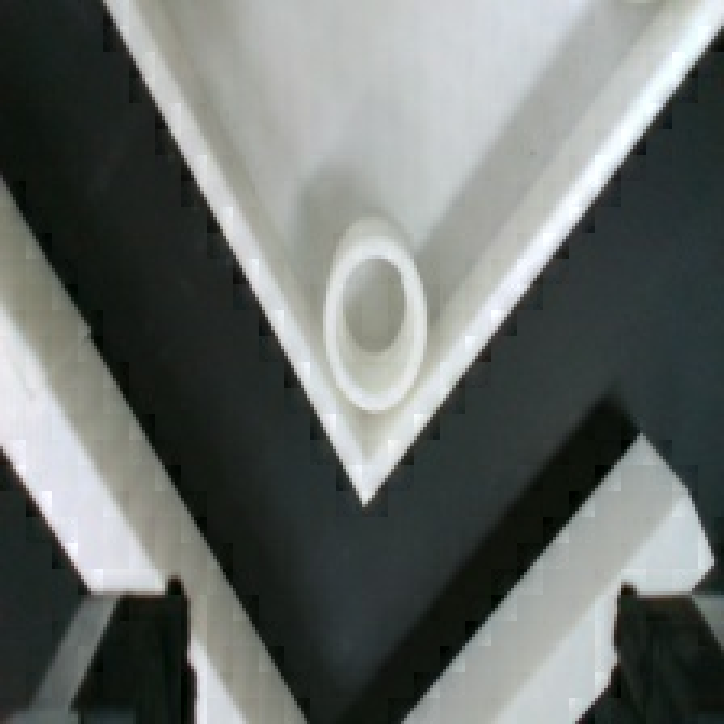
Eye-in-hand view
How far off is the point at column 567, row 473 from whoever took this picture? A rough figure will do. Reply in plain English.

The point at column 567, row 473 is at a depth of 0.20 metres.

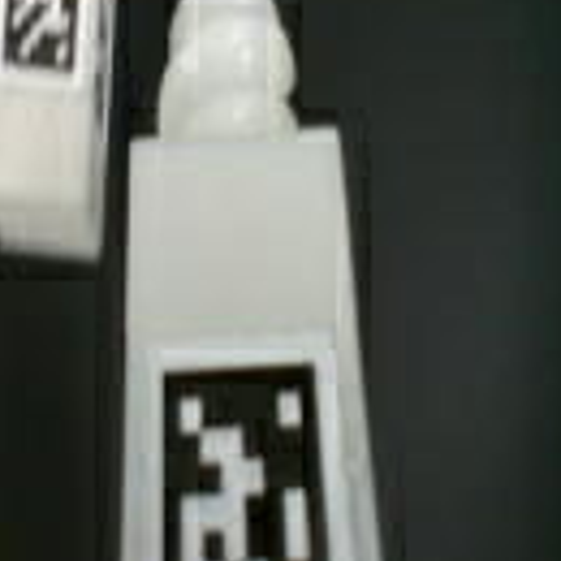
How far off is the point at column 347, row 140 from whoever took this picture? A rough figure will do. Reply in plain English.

The point at column 347, row 140 is at a depth of 0.22 metres.

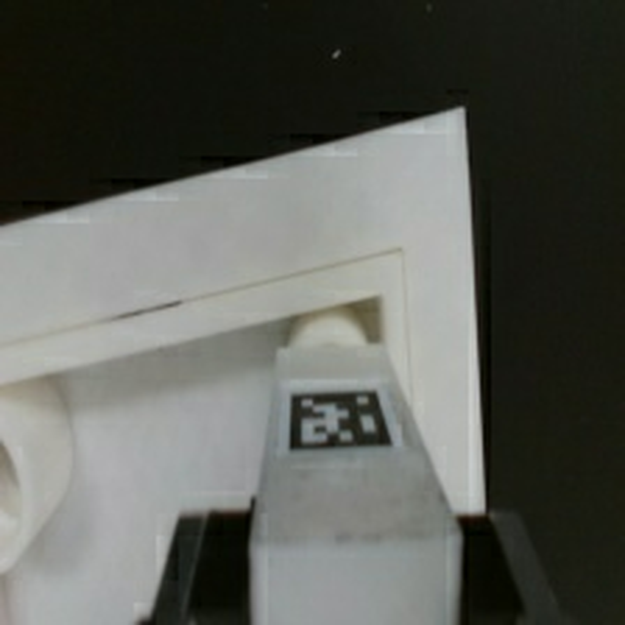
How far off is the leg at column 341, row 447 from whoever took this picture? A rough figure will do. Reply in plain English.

The leg at column 341, row 447 is at a depth of 0.07 metres.

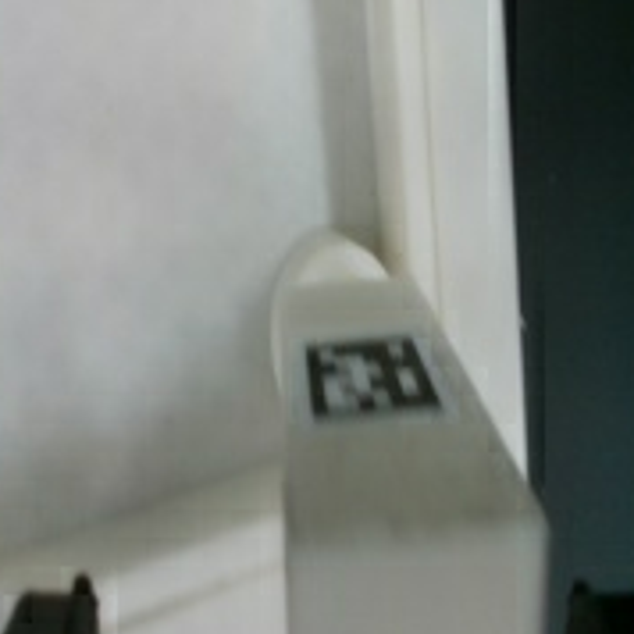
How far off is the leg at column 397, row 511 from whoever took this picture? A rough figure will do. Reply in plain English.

The leg at column 397, row 511 is at a depth of 0.07 metres.

